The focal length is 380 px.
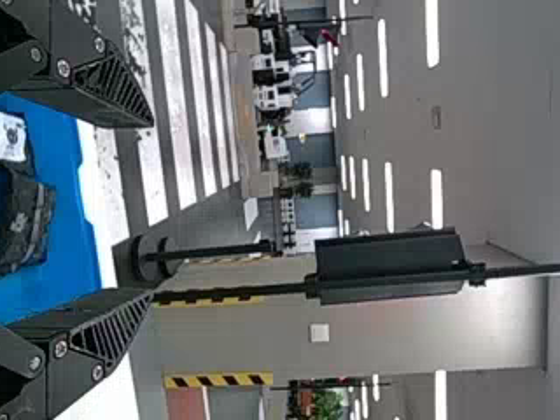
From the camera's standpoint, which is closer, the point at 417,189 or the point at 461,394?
the point at 461,394

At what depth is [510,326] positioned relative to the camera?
8.374 ft

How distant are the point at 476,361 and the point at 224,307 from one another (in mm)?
1784

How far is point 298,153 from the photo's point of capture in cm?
1062.7

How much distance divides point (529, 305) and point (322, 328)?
1.394 m

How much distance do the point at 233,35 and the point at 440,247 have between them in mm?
5932

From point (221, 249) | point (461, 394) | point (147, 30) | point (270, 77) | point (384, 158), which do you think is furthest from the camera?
point (270, 77)

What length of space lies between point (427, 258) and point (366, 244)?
296 mm

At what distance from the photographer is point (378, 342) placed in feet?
8.599

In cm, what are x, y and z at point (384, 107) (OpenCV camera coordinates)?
(189.0, -186.0, 685.4)

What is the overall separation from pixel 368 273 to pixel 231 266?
61.91 inches

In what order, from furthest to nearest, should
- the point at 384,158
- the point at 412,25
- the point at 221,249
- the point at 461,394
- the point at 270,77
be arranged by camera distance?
the point at 270,77, the point at 384,158, the point at 412,25, the point at 461,394, the point at 221,249

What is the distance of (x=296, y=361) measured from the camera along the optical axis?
267.1cm

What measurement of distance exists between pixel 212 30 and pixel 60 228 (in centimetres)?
553.5

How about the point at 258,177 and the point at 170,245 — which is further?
the point at 258,177

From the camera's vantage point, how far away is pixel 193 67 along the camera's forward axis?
4.220 meters

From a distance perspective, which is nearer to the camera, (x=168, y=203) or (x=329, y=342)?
(x=329, y=342)

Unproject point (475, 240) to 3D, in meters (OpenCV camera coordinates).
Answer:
(1.833, 0.289, 3.539)

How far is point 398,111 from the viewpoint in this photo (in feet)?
19.337

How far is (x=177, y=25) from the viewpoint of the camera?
12.245ft

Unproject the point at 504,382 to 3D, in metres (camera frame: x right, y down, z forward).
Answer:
(1.889, 1.451, 3.153)

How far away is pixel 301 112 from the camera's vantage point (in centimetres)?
1050.8

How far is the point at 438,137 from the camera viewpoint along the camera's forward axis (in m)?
4.323
